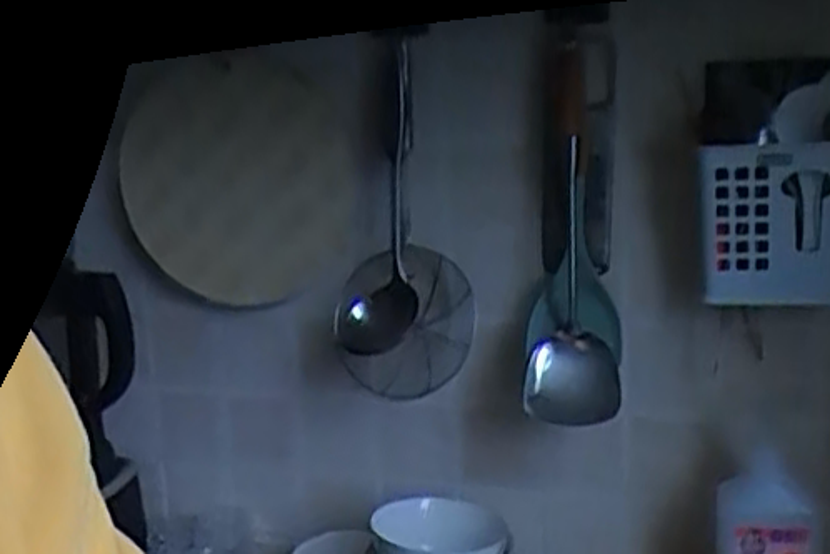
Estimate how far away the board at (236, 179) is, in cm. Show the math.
Endpoints: (240, 49), (240, 308)
Physical span ≈ 29.0 cm
Span in the image = 308 − 49 = 259 px
Focal length ≈ 950 px
Depth = focal length × physical span / span in the image = 950 × 29.0 / 259 = 106.4 cm
